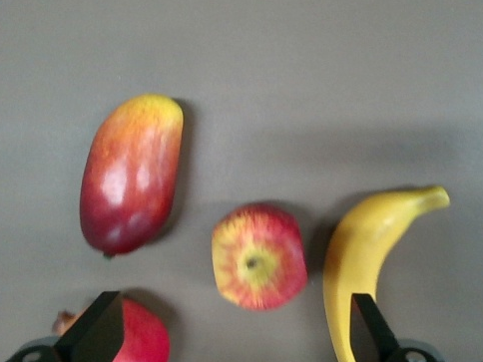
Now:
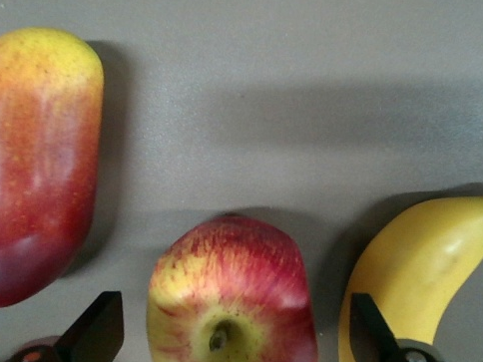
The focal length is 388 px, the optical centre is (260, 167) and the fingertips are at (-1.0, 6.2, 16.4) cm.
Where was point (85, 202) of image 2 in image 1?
[171, 194]
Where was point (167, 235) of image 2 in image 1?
[215, 216]
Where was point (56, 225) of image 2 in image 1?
[156, 206]
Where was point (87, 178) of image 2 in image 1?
[174, 179]
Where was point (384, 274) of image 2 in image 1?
[347, 237]
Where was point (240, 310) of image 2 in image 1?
[263, 247]
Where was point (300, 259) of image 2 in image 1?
[298, 225]
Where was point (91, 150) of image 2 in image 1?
[176, 163]
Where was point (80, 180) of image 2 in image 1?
[171, 180]
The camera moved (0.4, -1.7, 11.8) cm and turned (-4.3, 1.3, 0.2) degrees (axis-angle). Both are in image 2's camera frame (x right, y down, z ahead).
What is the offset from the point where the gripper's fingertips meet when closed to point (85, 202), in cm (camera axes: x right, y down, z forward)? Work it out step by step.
In image 1: (171, 194)
Lens distortion: small
Without the rotation = (171, 194) rotated by (4.3, -1.3, -0.2) degrees = (162, 165)
Parallax in x = 162 - 85 = 77 px
Pixels from centre = 162 - 260 = -98 px
Depth = (focal length · move right - pixels from centre · move ahead) / parallax = (388 · 0.4 - (-98) · 11.8) / 77 = (155.2 - (-1156.4)) / 77 = 1311.6 / 77 = 17.0 cm
Right of the camera = (x - centre x) · depth / focal length = (85 - 260) · 17.0 / 388 = -7.7 cm
Down from the camera = (y - centre y) · depth / focal length = (202 - 167) · 17.0 / 388 = 1.5 cm
From the fingertips = (right, down, depth) - fingertips = (-7.7, 1.5, 17.0) - (-1.0, 6.2, 16.4) = (-6.7, -4.7, 0.6) cm
Between the fingers? no
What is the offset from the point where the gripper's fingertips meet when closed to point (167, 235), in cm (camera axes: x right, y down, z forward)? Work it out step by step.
In image 1: (215, 216)
Lens distortion: small
Without the rotation = (215, 216) rotated by (4.3, -1.3, -0.2) degrees = (206, 187)
Parallax in y = 187 - 235 = -48 px
Pixels from centre = 187 - 167 = 20 px
Depth = (focal length · move down - pixels from centre · move ahead) / parallax = (388 · (-1.7) - 20 · 11.8) / (-48) = (-659.6 - 236) / (-48) = -895.6 / (-48) = 18.7 cm
Right of the camera = (x - centre x) · depth / focal length = (167 - 260) · 18.7 / 388 = -4.5 cm
Down from the camera = (y - centre y) · depth / focal length = (235 - 167) · 18.7 / 388 = 3.3 cm
From the fingertips = (right, down, depth) - fingertips = (-4.5, 3.3, 18.7) - (-1.0, 6.2, 16.4) = (-3.5, -2.9, 2.3) cm
Between the fingers? no
